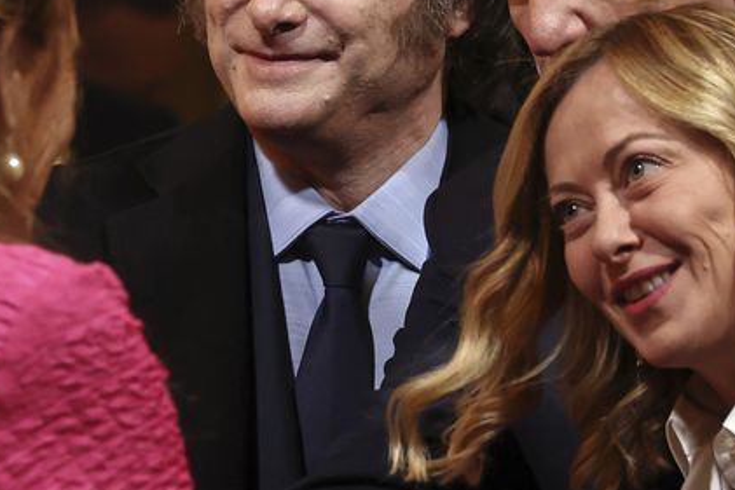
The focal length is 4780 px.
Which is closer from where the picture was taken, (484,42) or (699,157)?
(699,157)

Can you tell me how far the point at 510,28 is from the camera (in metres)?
5.50

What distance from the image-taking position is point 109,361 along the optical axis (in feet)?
10.0

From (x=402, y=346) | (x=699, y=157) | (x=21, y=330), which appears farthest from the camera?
(x=402, y=346)

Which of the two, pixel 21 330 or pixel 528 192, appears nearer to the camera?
pixel 21 330

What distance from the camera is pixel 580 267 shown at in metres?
4.10

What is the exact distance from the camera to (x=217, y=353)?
5.04 m

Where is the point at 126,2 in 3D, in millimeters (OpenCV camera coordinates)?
(-412, -415, 8160)

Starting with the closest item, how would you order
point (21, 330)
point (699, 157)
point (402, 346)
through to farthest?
point (21, 330) → point (699, 157) → point (402, 346)

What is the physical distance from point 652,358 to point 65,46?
2.65ft

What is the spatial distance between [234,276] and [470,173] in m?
0.28

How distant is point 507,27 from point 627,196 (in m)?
1.44

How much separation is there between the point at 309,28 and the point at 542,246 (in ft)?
2.81

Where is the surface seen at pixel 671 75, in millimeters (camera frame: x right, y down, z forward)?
(259, -145, 4079)

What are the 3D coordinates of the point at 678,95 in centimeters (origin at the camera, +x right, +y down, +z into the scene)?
(26, -13, 405)

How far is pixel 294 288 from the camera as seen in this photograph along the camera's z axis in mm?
5246

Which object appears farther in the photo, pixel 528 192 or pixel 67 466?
pixel 528 192

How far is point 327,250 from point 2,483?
2.16 metres

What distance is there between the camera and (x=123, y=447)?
10.1 ft

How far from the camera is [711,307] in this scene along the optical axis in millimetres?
3965

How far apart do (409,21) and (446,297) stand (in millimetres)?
447

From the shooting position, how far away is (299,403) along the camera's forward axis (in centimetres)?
501

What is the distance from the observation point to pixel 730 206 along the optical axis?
4.01 m
